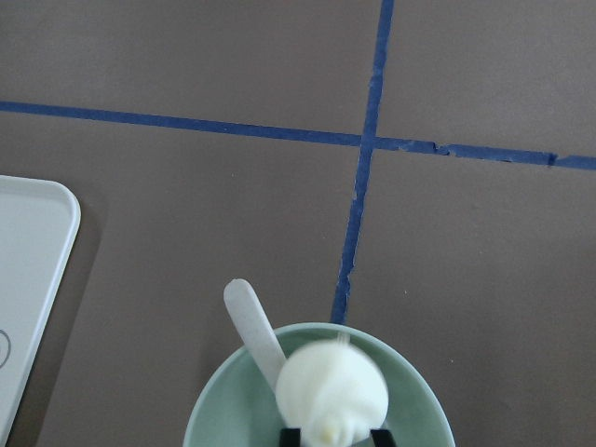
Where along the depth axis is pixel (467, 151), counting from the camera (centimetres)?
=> 30.9 cm
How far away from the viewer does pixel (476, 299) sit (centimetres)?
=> 27.8 cm
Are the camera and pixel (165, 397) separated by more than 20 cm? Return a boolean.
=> true
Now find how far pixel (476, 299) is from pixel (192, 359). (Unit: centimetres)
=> 19.4 cm
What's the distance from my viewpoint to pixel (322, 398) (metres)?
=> 0.189 m
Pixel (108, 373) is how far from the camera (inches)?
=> 11.9 in
